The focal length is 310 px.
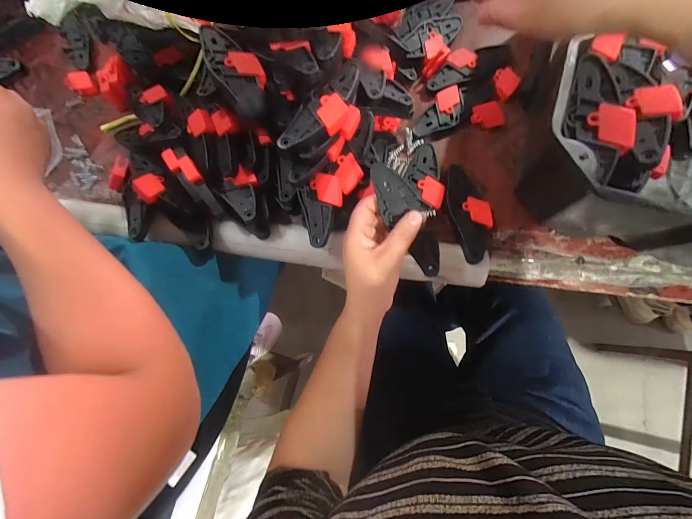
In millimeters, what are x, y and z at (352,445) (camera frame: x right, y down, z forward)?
(8, 197, 325)

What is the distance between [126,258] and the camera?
35.7cm

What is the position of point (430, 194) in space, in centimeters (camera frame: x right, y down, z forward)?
(10.5, -8.1, 38.0)

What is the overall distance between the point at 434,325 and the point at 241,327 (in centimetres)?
34.0

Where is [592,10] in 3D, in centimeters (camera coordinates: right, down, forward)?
(14.5, -14.7, 18.0)

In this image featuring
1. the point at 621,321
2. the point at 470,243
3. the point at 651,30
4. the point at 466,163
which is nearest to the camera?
the point at 651,30

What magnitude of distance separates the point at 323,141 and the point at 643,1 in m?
0.236

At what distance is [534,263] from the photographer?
368mm

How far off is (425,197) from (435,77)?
179mm

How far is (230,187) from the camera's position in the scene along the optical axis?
36.3 cm

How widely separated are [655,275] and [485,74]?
1.076ft

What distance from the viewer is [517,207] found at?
14.99 inches

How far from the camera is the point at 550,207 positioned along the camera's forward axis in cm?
31.1

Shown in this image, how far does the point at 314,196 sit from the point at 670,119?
328 millimetres

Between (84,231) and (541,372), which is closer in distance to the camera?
(84,231)

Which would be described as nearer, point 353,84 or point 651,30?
point 651,30

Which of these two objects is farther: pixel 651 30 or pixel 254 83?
pixel 254 83

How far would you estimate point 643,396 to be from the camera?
0.954 metres

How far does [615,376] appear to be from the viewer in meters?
0.991

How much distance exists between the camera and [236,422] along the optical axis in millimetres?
422

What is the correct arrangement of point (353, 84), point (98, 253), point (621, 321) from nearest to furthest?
point (98, 253), point (353, 84), point (621, 321)

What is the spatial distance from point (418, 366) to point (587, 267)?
30.3cm

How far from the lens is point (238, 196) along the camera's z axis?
0.359 m
